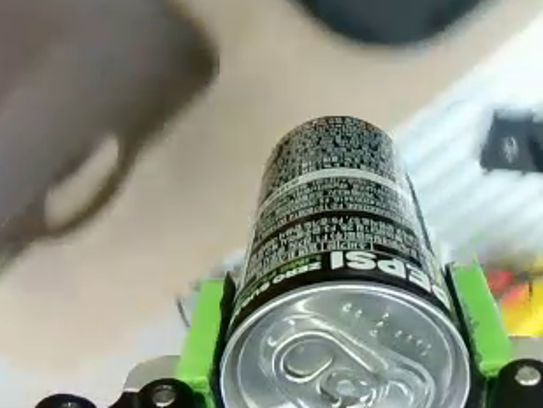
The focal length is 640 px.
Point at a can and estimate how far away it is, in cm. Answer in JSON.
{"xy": [345, 356], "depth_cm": 11.3}
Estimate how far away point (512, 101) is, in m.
0.579
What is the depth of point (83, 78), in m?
0.368
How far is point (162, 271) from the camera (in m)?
0.445
